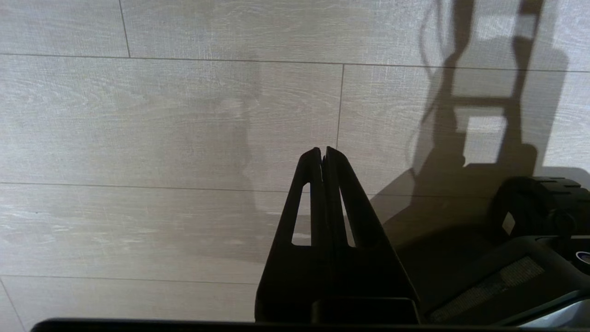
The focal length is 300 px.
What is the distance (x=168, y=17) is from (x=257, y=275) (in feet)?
1.428

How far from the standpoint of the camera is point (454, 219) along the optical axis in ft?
1.617

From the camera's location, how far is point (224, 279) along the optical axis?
55.8 centimetres

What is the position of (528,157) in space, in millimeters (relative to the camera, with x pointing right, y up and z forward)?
(349, 16, 448)

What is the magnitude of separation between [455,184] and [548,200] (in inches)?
4.67

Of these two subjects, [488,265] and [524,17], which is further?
[524,17]

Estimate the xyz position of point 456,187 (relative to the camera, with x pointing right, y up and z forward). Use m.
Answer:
(0.252, -0.030, 0.470)

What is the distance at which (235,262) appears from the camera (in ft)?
1.775

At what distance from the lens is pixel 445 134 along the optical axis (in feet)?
1.432

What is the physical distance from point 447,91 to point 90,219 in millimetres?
607

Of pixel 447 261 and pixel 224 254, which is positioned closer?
pixel 447 261

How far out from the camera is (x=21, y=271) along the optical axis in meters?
0.571

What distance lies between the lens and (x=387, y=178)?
1.531 feet

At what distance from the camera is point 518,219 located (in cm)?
40.0

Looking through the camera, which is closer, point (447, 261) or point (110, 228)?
point (447, 261)

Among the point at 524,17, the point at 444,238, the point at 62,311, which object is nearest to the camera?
the point at 524,17

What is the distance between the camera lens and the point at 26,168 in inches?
18.85

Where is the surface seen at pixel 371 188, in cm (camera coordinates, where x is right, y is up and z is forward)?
(12.0, -3.1, 47.5)

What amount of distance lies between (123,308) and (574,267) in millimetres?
712

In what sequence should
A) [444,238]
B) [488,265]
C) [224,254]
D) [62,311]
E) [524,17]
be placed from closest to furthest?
[488,265] → [524,17] → [444,238] → [224,254] → [62,311]

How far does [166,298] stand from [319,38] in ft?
1.784

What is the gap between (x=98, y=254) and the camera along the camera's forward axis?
546mm

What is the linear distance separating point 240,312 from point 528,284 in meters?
0.489
